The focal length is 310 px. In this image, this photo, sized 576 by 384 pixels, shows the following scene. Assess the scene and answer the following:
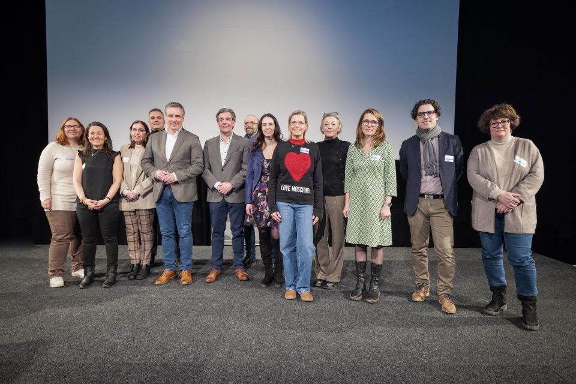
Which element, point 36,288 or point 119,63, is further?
point 119,63

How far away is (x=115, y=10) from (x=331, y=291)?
458 cm

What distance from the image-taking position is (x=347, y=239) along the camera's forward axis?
2596 mm

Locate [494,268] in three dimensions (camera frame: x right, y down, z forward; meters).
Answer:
(1.56, 0.58, 2.32)

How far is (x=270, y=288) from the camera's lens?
281 centimetres

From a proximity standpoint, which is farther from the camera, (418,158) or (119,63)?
(119,63)

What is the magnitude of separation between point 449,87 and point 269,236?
3.36 meters

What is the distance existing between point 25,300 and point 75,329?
0.89m

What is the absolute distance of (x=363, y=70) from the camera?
429cm

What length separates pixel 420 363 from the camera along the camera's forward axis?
169 cm

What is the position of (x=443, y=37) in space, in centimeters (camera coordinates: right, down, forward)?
(212, -211, 422)

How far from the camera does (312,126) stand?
4281 mm

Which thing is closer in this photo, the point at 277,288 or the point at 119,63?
the point at 277,288

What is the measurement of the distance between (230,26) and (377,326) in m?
4.09

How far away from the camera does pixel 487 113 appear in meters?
2.26

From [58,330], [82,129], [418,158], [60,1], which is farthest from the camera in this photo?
[60,1]

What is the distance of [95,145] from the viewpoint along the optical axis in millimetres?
2816

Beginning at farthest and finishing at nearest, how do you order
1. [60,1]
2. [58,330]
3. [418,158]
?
1. [60,1]
2. [418,158]
3. [58,330]

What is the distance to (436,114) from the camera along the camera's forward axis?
96.3 inches

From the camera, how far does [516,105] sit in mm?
4258

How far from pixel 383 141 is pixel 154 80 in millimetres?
3388

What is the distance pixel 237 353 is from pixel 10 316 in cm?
179

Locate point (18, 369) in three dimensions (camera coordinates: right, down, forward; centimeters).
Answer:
(-141, 93, 161)
